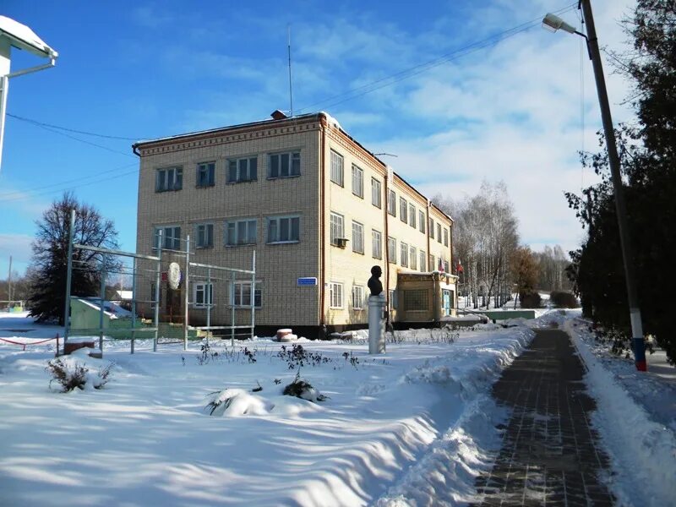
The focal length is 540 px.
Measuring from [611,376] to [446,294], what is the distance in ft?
104

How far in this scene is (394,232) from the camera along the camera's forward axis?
111 ft

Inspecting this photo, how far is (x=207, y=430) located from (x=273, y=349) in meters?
11.0

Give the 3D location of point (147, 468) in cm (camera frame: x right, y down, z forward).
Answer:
(-146, 164, 409)

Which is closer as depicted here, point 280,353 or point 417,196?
point 280,353

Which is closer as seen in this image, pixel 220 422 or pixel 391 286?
pixel 220 422

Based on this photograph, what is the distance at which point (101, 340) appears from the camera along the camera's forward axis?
12297 mm

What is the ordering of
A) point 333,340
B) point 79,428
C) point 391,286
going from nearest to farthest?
point 79,428, point 333,340, point 391,286

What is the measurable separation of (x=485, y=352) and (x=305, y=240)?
1101cm

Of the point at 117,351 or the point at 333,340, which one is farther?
the point at 333,340

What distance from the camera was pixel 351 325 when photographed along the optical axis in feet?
85.9

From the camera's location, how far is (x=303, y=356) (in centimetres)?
1259

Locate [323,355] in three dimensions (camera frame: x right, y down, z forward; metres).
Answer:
(-0.39, 2.68, 14.09)

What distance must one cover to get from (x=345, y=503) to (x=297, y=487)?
1.25 ft

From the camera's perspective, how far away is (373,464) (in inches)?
190

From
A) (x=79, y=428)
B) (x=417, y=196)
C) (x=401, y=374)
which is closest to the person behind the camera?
(x=79, y=428)

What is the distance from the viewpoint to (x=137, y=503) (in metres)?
3.44

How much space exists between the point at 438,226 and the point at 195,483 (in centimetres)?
4337

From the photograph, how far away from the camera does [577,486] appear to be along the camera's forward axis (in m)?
4.90

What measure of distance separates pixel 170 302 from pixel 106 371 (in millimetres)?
18331

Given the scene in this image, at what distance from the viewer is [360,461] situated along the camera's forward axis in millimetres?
4684

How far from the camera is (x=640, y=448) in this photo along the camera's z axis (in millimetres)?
5746

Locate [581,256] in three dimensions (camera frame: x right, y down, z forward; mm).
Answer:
(6470, 78, 14211)
